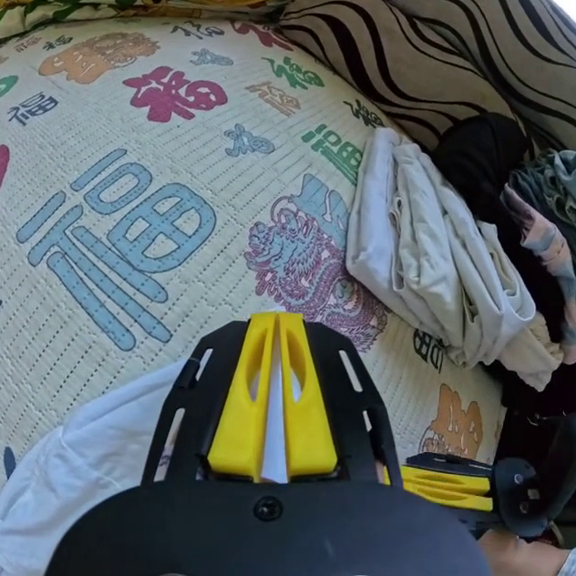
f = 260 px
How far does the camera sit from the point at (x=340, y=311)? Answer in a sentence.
The scene depth at the point at (x=340, y=311) is 25.3 cm.

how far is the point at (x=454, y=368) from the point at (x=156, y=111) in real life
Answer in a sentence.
The distance separating the point at (x=156, y=111) and the point at (x=454, y=368) is roughly 51.7 cm.

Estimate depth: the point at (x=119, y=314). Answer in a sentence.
The scene depth at the point at (x=119, y=314) is 16.9 cm.

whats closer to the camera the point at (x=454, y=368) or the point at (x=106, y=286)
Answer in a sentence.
Comparing how far the point at (x=454, y=368) and the point at (x=106, y=286) are from the camera, the nearer is the point at (x=106, y=286).

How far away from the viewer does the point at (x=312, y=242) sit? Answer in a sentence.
The camera's distance to the point at (x=312, y=242) comes out to 26.5 cm.

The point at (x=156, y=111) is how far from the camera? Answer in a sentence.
The scene depth at the point at (x=156, y=111) is 24.1 cm.

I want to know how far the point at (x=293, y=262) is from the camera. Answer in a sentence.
Seen from the camera, the point at (x=293, y=262) lies at a depth of 24.8 cm.

